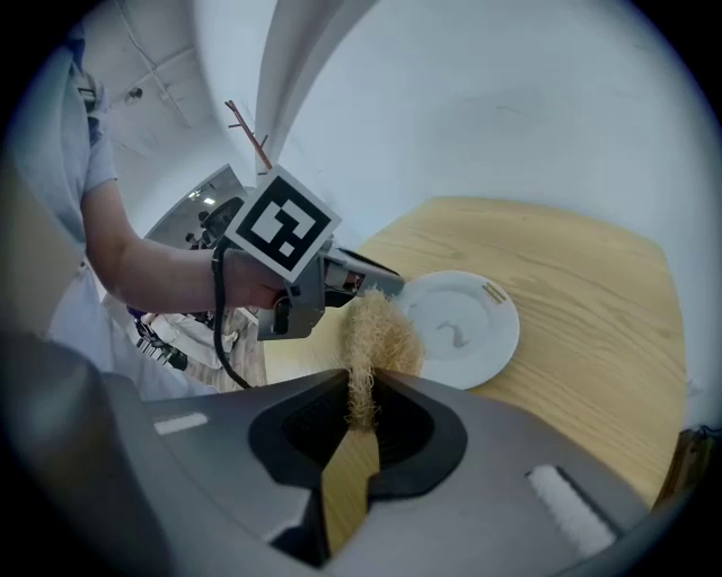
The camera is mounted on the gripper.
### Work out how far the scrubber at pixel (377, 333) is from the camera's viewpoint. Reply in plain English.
11.1 centimeters.

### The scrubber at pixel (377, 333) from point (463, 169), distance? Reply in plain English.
The distance is about 46.9 centimeters.

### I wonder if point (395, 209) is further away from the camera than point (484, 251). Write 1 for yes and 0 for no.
1

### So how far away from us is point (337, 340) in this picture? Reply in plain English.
I'd say 22.5 centimeters.

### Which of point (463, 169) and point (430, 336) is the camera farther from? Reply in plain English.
I think point (463, 169).

